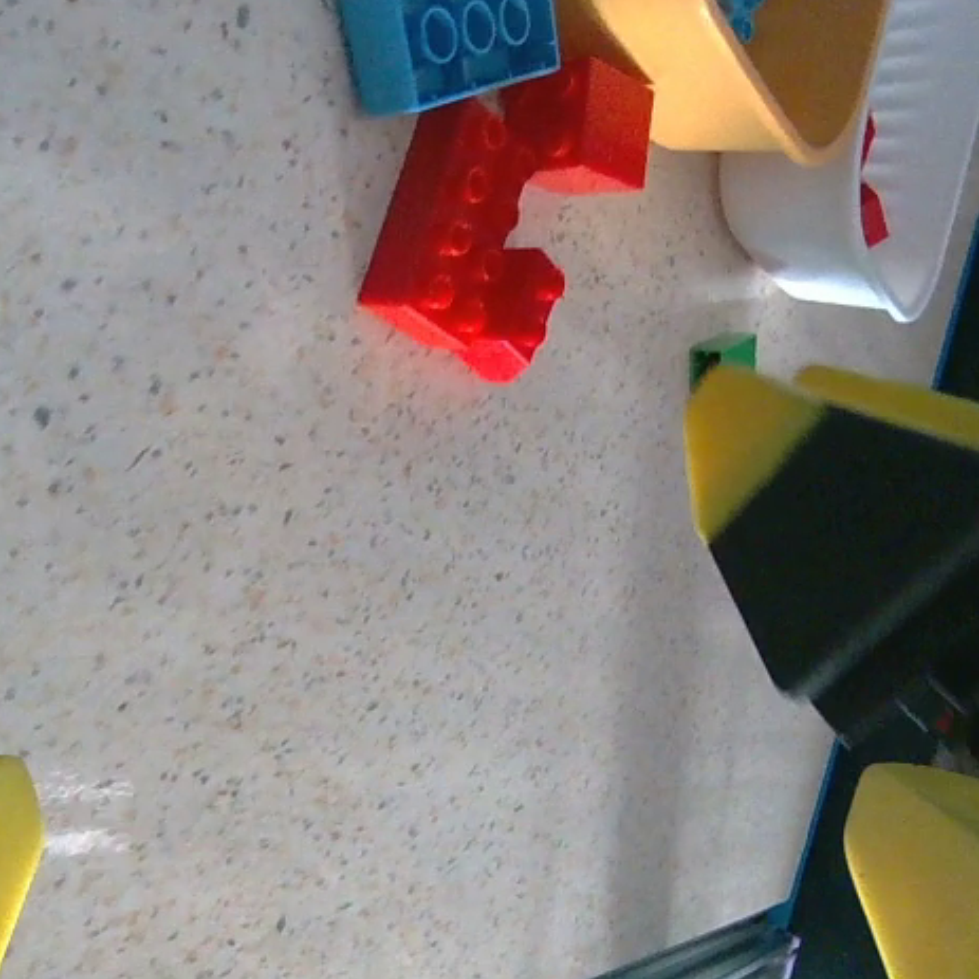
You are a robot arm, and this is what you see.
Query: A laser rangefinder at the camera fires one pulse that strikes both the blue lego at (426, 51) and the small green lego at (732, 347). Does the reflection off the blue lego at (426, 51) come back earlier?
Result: yes
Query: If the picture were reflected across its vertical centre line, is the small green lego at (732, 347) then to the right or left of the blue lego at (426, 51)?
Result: left
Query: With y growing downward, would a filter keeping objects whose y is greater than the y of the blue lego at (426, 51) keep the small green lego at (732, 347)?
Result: yes
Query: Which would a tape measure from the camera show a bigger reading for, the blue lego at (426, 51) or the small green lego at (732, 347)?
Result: the small green lego
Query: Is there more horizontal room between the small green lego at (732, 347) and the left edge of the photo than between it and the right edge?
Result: yes
